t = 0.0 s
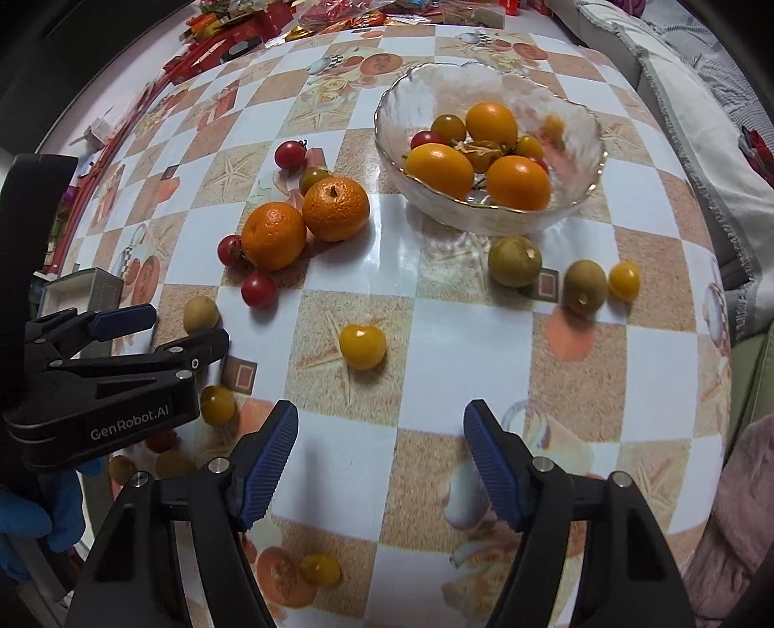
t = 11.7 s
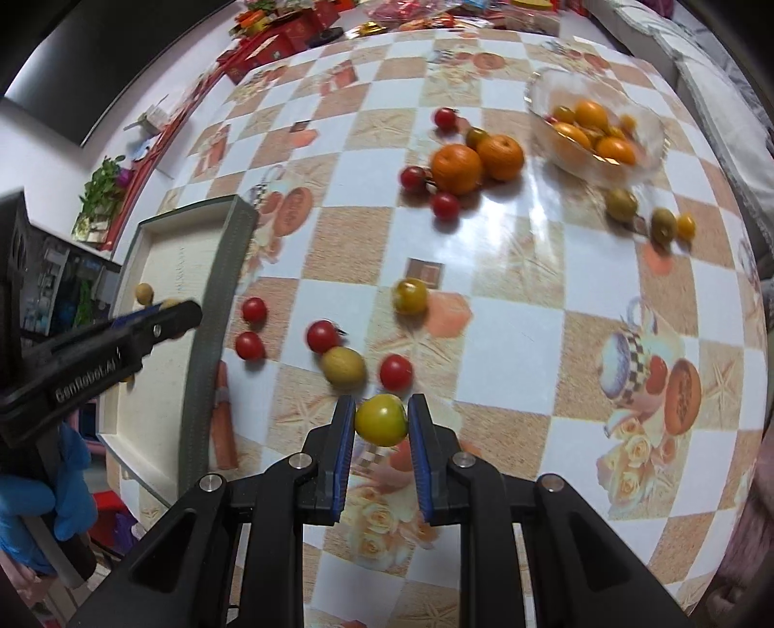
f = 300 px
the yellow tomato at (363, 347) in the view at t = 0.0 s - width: 2 cm.
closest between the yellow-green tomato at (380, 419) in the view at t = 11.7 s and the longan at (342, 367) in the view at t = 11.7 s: The yellow-green tomato.
